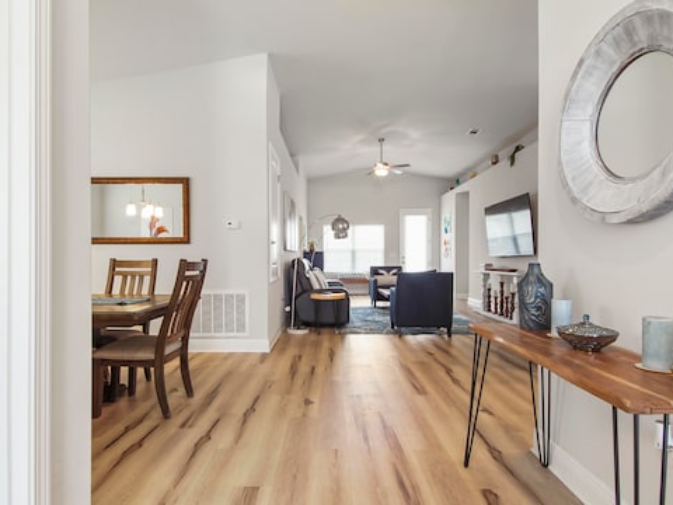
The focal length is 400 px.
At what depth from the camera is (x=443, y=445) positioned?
2.08m

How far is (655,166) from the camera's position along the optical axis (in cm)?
127

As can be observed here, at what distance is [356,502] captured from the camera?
1.59 m

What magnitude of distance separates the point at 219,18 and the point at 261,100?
0.84 m

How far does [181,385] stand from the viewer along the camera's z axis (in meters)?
3.00

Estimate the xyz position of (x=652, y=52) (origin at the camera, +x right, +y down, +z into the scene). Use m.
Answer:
(1.02, -0.65, 1.34)

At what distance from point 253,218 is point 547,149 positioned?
2.86m

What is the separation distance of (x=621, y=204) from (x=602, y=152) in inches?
10.9

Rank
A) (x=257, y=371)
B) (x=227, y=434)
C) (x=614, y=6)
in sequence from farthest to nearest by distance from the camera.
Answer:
(x=257, y=371) → (x=227, y=434) → (x=614, y=6)

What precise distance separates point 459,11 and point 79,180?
3389 mm

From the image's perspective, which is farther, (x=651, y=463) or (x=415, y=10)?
(x=415, y=10)

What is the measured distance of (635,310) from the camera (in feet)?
4.61

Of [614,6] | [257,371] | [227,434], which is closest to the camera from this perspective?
[614,6]

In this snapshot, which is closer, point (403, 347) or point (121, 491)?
point (121, 491)

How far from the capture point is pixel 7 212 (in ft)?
3.11

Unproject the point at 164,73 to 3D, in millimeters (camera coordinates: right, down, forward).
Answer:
(-1776, -1845, 4091)

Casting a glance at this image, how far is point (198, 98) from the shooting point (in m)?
4.10

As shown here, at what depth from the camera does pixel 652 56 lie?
1.34 meters

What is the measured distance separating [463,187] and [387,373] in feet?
20.4

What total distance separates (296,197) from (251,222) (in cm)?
344

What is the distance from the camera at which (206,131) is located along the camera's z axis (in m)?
4.10

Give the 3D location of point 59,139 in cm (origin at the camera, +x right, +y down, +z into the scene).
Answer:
(-78, -32, 110)

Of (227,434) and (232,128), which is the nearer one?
(227,434)
